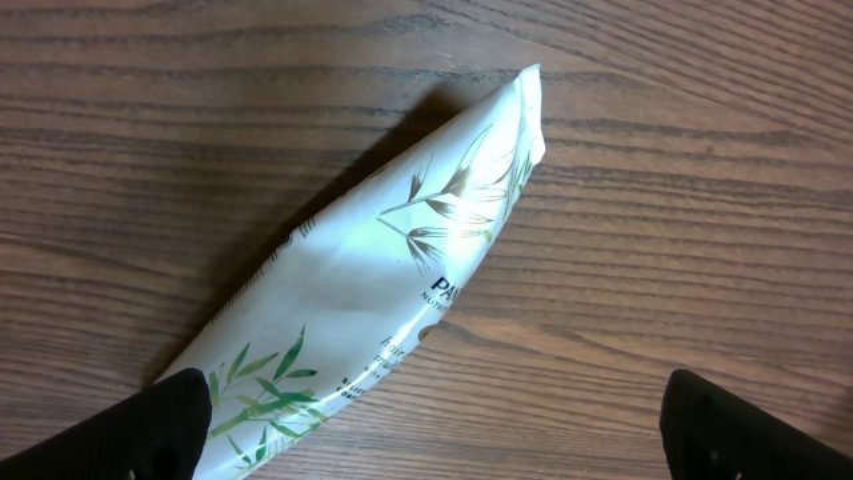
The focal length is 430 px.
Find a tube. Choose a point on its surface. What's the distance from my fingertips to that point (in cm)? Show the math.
Where the fingertips would meet: pixel (424, 395), depth ≈ 9.5 cm
Tube: pixel (341, 302), depth ≈ 14.7 cm
Forward = object depth - fingertip depth = 14.7 - 9.5 = 5.2 cm
Right of the fingertips ≈ -2.9 cm
Down from the fingertips ≈ -1.3 cm
Straight-line distance = √(forward² + right² + down²) = √(5.2² + (-2.9)² + (-1.3)²) = 6.1 cm
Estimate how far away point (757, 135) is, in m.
0.20
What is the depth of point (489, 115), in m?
0.12
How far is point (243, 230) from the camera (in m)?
0.18
